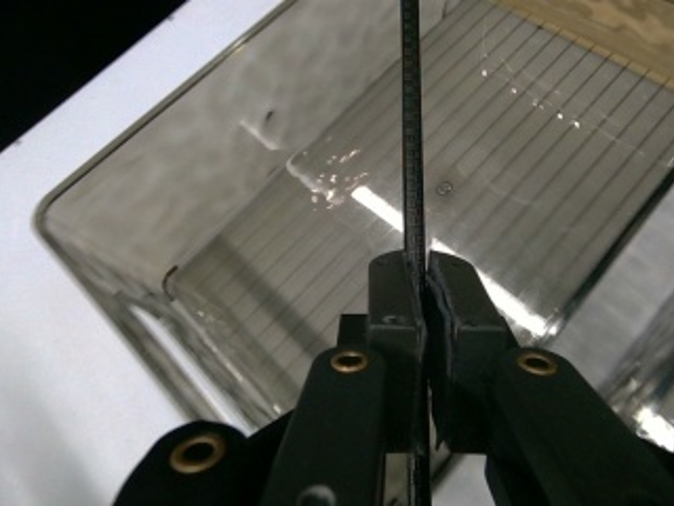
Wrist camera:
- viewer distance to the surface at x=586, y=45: 23.2 cm
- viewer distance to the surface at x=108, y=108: 29.7 cm
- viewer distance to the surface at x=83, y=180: 17.1 cm
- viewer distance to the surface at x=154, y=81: 29.7 cm
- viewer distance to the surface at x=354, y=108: 24.8 cm
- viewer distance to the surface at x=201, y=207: 22.2 cm
